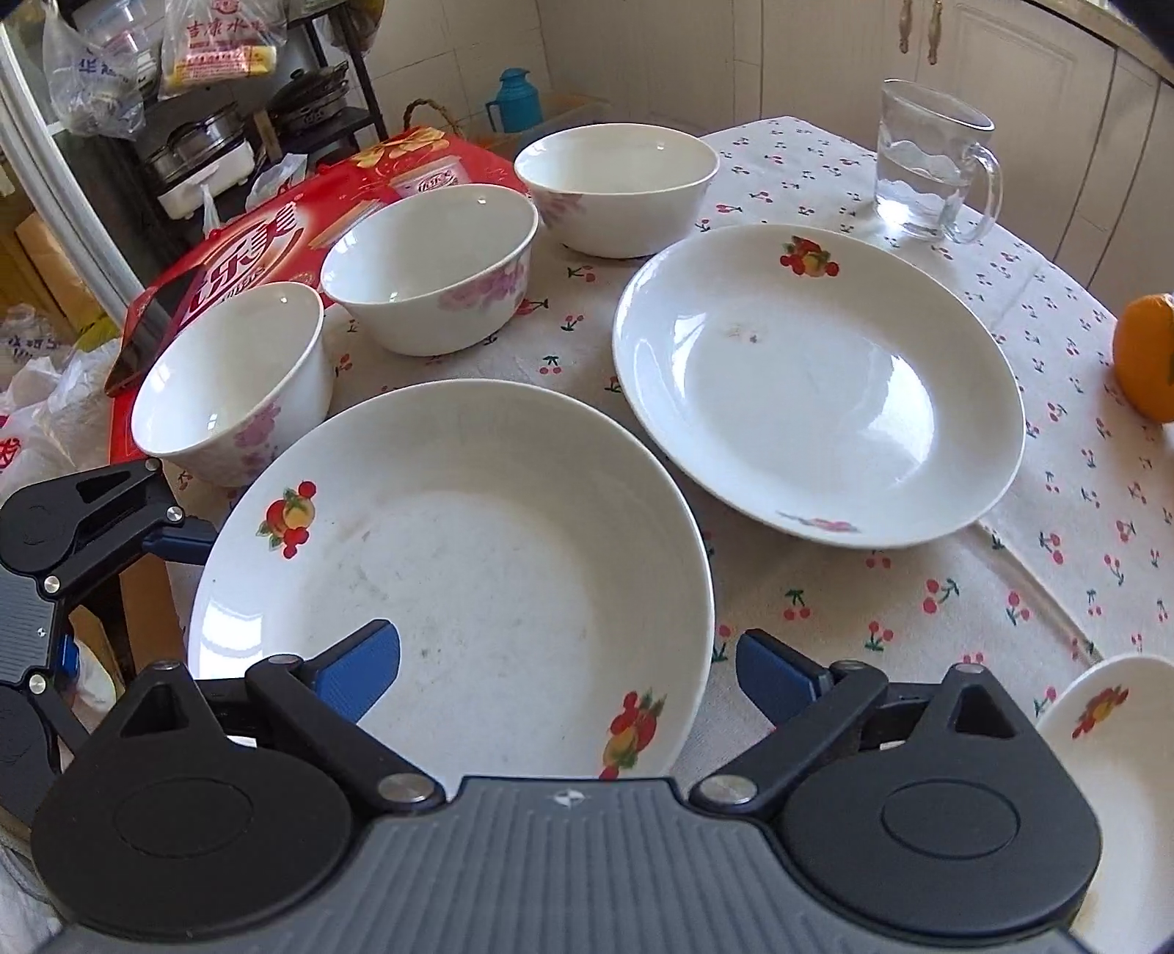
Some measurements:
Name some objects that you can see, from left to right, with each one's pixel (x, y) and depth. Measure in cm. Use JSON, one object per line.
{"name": "metal cooking pot", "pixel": [191, 145], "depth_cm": 74.1}
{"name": "white bowl", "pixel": [240, 384], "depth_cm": 25.3}
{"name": "red cardboard box", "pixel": [290, 236], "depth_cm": 43.4}
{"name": "clear plastic bag", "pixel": [291, 170], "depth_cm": 75.2}
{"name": "metal cooking pot", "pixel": [312, 97], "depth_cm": 94.0}
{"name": "white bowl", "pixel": [439, 271], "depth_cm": 28.2}
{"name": "blue thermos jug", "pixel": [517, 101], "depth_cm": 125.0}
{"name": "white plate", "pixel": [543, 580], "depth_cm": 19.2}
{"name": "white bowl", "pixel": [607, 191], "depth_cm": 30.0}
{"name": "white plate", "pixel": [820, 385], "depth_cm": 22.5}
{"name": "glass pitcher", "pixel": [932, 144], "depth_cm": 22.1}

